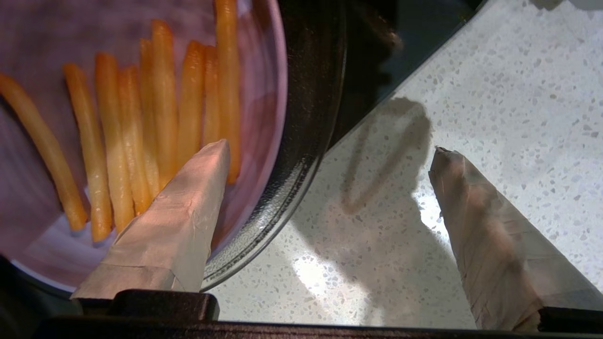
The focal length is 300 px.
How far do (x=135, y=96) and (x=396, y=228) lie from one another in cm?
17.8

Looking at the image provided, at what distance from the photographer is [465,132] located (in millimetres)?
191

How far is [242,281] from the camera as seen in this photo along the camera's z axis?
0.235 metres

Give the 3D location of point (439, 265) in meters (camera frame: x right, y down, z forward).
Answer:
(0.093, 0.065, 0.204)

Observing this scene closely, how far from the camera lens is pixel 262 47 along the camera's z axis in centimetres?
14.0

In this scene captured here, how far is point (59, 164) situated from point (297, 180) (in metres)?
0.134

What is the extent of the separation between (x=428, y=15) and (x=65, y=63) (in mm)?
199

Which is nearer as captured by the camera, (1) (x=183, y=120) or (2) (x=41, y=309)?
(1) (x=183, y=120)

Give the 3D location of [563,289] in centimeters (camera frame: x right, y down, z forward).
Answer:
(5.8, 2.7, 6.7)

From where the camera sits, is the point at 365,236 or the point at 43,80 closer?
the point at 43,80

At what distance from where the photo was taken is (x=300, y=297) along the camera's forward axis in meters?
0.227

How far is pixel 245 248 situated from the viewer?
0.485ft

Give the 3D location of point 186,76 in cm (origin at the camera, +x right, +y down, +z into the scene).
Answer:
(-5.9, -4.7, 15.2)

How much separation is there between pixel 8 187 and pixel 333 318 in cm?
21.9

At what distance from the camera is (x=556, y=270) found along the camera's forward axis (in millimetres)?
71

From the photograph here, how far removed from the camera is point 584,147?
0.179 m

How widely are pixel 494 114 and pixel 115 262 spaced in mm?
207

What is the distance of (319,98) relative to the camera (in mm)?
140

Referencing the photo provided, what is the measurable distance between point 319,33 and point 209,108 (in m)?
0.063

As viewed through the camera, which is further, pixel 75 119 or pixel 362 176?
pixel 362 176

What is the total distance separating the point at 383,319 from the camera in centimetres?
21.7
